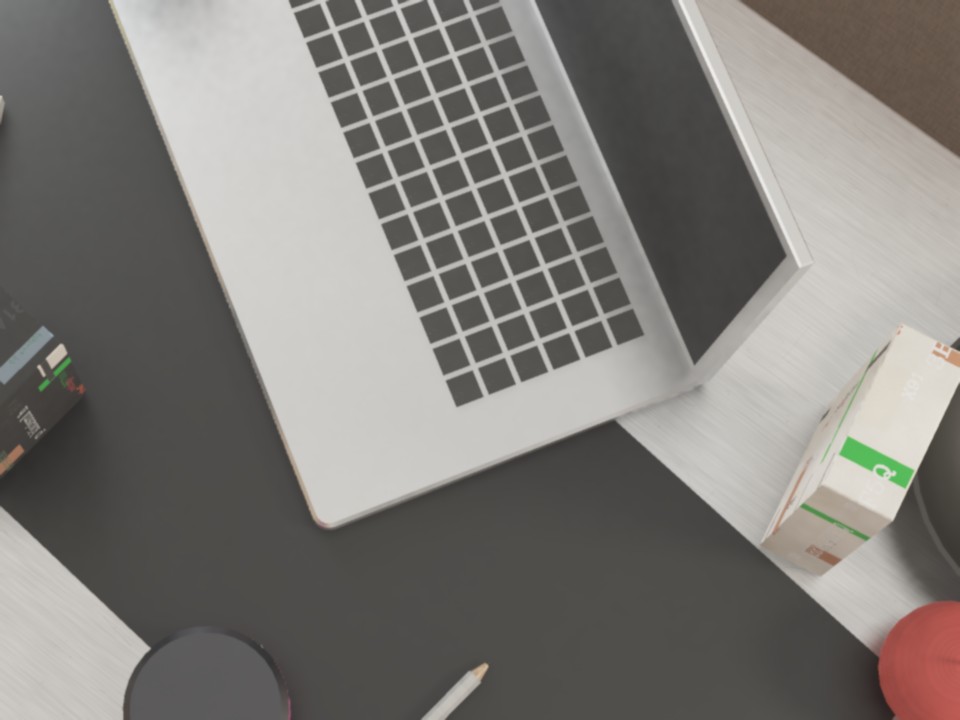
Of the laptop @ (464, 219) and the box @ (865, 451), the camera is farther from the laptop.
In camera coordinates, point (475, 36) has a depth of one hundred thirty-two centimetres.
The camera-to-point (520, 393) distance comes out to one hundred twenty-seven centimetres.
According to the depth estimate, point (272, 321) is one hundred twenty-seven centimetres from the camera.
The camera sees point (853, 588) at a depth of one hundred twenty-six centimetres.
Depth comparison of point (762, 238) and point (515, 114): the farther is point (515, 114).
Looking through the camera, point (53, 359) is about one hundred seventeen centimetres away.
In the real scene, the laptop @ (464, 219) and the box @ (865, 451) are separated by twenty-nine centimetres, point to point.
